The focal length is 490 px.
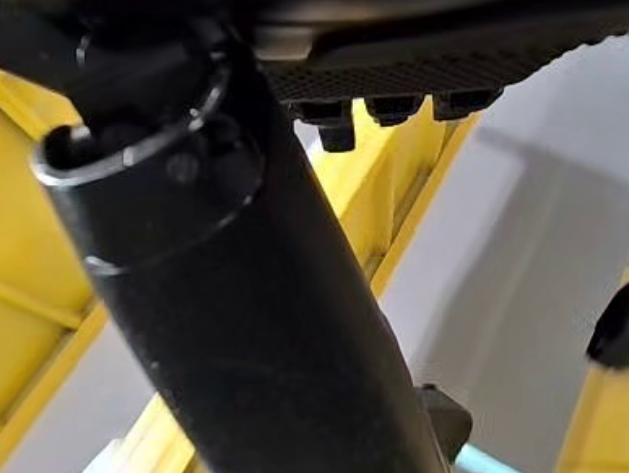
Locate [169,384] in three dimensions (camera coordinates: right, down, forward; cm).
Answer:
(-1.9, 1.9, 6.5)

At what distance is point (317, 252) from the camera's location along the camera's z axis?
64mm

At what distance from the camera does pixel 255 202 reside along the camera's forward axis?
0.060m

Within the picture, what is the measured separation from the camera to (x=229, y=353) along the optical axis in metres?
0.064

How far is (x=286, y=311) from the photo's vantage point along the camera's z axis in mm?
63

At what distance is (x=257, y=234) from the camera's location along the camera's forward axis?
0.199ft

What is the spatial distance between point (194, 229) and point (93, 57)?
2.2cm

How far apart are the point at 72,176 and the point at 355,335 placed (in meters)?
0.041

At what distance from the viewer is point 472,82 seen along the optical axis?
0.231 ft

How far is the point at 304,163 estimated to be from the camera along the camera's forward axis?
65mm

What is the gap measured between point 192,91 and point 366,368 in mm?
44

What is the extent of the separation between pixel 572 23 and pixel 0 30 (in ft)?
0.209

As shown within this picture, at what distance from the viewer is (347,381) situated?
68 millimetres

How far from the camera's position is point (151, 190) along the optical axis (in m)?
0.058

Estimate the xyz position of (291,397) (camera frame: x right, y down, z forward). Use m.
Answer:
(-0.003, 0.022, 0.067)

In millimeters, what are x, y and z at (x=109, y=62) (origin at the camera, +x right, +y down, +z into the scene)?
(-23, -19, 55)
